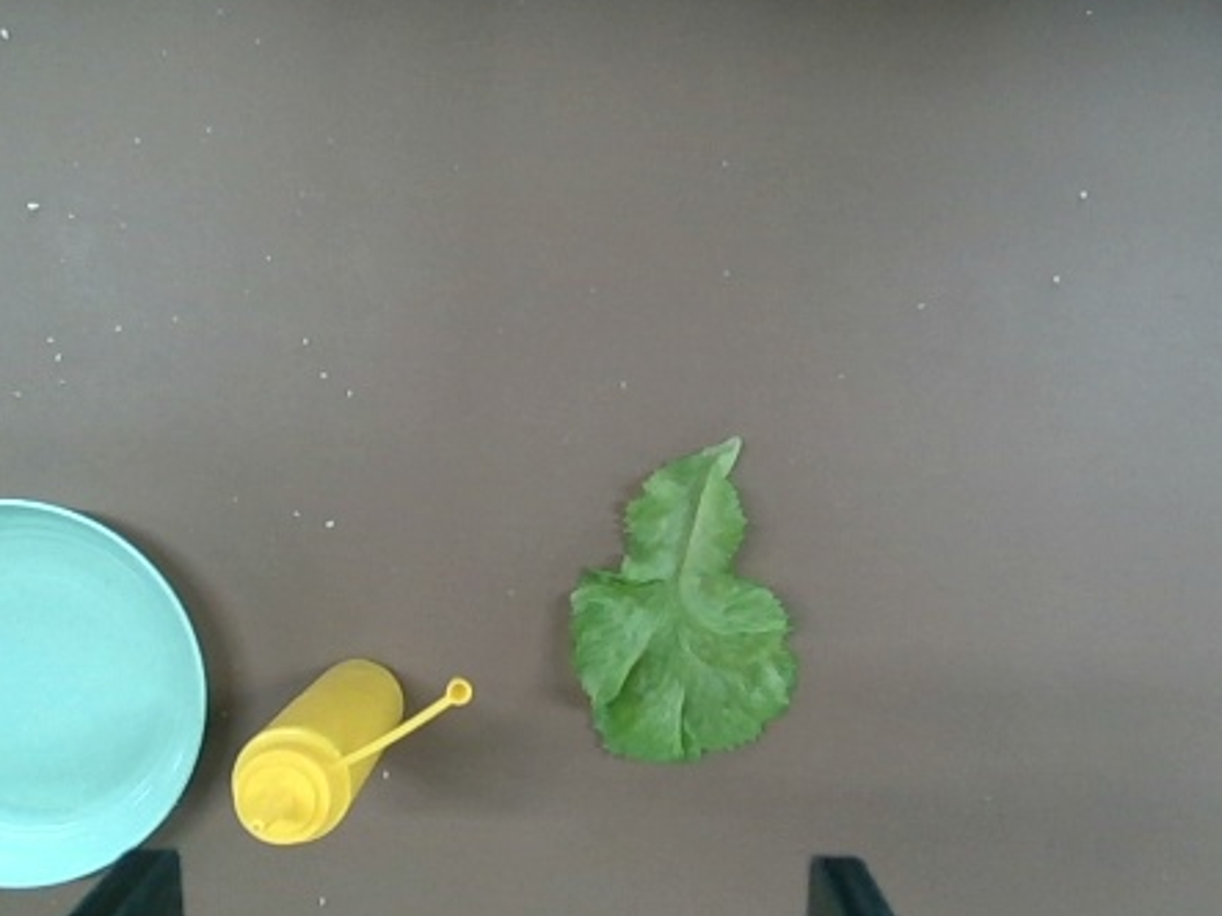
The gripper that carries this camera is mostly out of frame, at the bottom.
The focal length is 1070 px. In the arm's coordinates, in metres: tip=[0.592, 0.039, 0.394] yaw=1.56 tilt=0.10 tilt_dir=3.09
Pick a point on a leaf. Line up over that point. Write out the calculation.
Leaf: pixel (682, 641)
Going straight down, the gripper lands at: (547, 593)
Error right in the image: about 0.068 m
Error up in the image: about -0.023 m
Image right, in the arm's axes = (cos(yaw), sin(yaw)) = (cos(1.56), sin(1.56)) = (0.011, 1.000)
Image up, in the arm's axes = (-sin(yaw), cos(yaw)) = (-1.000, 0.011)
Move = error right * image right + error up * image up = 0.068 * (0.011, 1.000) + (-0.023) * (-1.000, 0.011) = (0.024, 0.068) m
Goal = tip + move = (0.592, 0.039) + (0.024, 0.068) = (0.616, 0.107) m
Length of the move = sqrt(0.024^2 + 0.068^2) = 0.072 m
Lined up to begin with (within 0.02 m)? 0.072 >= 0.02, so no
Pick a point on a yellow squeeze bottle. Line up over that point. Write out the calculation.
Yellow squeeze bottle: pixel (302, 771)
Going straight down, the gripper lands at: (547, 593)
Error right in the image: about -0.091 m
Error up in the image: about -0.050 m
Image right, in the arm's axes = (cos(yaw), sin(yaw)) = (cos(1.56), sin(1.56)) = (0.011, 1.000)
Image up, in the arm's axes = (-sin(yaw), cos(yaw)) = (-1.000, 0.011)
Move = error right * image right + error up * image up = -0.091 * (0.011, 1.000) + (-0.050) * (-1.000, 0.011) = (0.049, -0.092) m
Goal = tip + move = (0.592, 0.039) + (0.049, -0.092) = (0.641, -0.053) m
Length of the move = sqrt(0.049^2 + (-0.092)^2) = 0.104 m
Lined up to begin with (within 0.02 m)? 0.104 >= 0.02, so no
